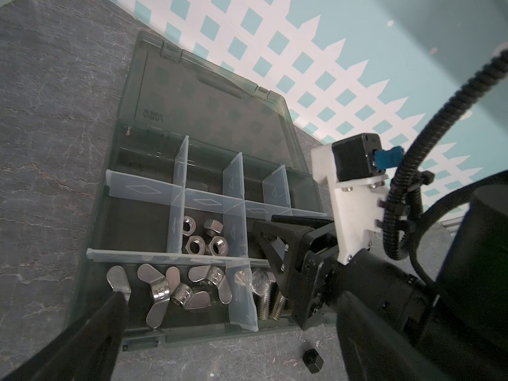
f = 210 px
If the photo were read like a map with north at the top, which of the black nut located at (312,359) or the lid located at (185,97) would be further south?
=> The black nut.
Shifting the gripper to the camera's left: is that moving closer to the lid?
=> Yes.
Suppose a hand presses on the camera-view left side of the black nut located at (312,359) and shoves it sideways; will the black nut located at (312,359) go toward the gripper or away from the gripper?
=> Away from the gripper.
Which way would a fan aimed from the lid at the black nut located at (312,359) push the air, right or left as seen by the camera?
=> Right.
